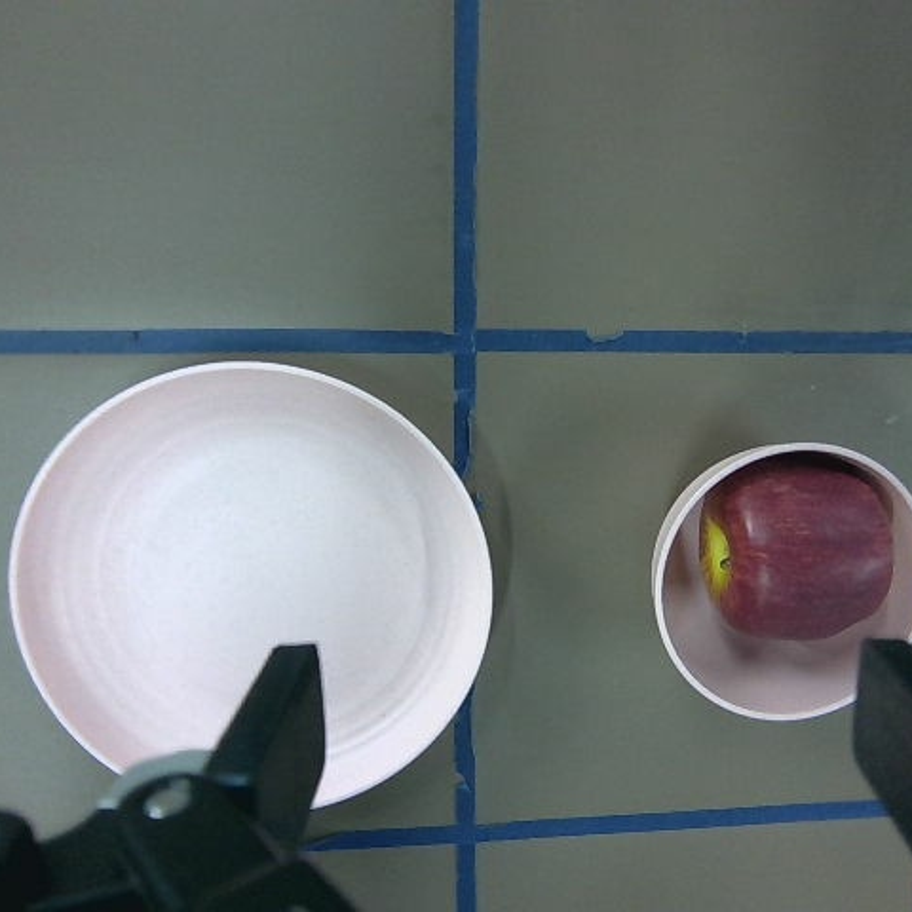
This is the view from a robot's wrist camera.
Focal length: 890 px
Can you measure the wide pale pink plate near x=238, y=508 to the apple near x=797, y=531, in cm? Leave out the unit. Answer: 24.2
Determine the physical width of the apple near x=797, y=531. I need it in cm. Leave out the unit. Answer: 7.9
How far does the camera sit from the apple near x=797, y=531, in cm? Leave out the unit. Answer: 36.5
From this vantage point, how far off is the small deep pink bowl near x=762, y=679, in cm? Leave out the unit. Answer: 40.5
